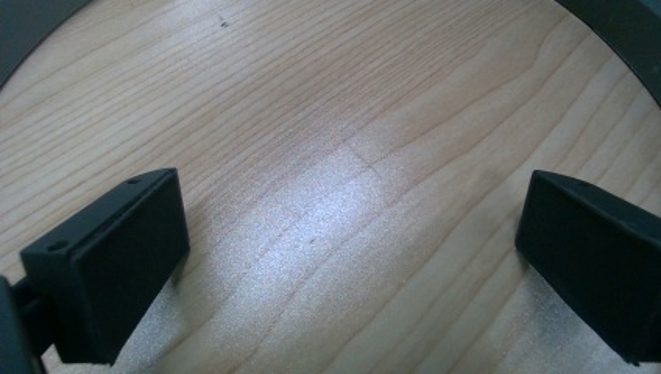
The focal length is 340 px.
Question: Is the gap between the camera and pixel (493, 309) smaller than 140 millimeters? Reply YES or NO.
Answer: YES

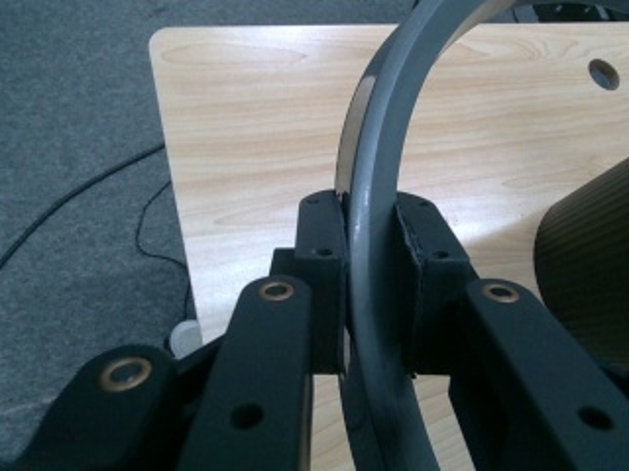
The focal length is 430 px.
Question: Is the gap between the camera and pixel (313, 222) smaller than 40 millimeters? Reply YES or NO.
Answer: NO

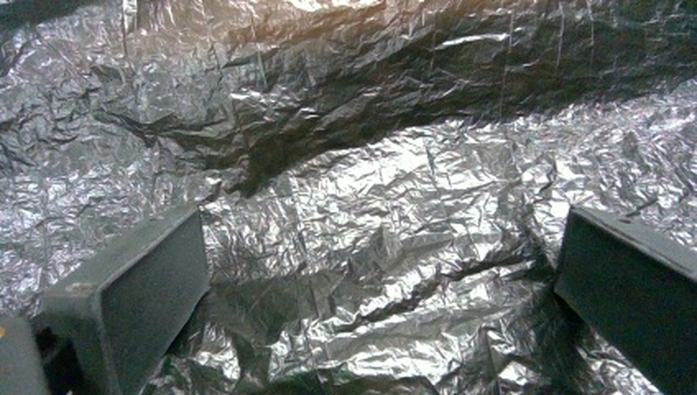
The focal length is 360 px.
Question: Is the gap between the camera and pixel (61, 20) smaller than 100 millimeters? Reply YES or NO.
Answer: NO

